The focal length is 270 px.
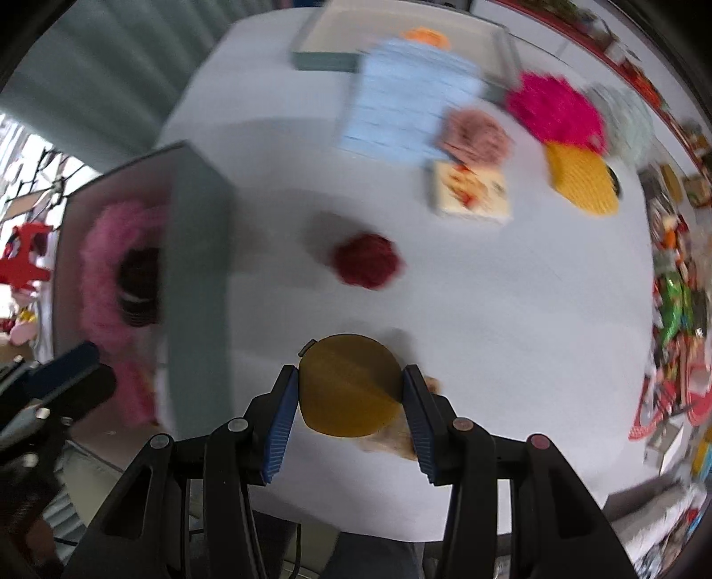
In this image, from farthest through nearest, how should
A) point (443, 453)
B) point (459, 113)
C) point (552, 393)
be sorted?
point (552, 393)
point (459, 113)
point (443, 453)

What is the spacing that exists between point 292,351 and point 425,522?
0.873ft

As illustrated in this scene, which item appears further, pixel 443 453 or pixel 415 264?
pixel 415 264

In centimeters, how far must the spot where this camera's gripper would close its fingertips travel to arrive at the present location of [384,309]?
14.0

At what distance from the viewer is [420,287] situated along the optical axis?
26.1 cm

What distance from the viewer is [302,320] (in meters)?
0.266

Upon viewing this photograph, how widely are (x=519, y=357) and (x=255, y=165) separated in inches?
14.45

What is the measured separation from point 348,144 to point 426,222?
125 mm

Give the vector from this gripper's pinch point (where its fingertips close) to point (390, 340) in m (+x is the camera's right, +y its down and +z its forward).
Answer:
(0.039, -0.002, 0.131)

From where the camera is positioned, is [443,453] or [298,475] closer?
[443,453]

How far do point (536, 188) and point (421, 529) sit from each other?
0.443 meters

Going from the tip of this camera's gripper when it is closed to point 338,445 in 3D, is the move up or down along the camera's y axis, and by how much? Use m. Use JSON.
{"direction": "down", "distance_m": 0.111}

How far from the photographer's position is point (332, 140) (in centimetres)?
27.3

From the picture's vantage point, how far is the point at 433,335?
0.258 metres

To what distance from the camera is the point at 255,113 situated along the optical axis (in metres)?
0.282

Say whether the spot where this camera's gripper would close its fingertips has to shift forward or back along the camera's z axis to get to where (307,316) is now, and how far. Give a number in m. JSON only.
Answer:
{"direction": "forward", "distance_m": 0.137}

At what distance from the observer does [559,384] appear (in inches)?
9.58

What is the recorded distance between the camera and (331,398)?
0.367 feet

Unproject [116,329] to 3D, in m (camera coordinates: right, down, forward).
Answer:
(-0.251, 0.028, 0.216)

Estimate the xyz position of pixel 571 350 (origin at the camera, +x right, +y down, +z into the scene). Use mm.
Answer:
(265, 55, 244)

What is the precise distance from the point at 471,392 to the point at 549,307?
0.431ft

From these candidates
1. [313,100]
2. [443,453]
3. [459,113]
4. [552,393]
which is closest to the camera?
[443,453]

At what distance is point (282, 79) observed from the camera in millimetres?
283

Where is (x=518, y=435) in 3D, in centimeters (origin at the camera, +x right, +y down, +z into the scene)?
(19.5, 15.2, 24.5)

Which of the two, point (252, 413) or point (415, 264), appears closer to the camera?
point (252, 413)

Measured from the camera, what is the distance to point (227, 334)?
0.866 ft

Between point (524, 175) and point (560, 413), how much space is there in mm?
295
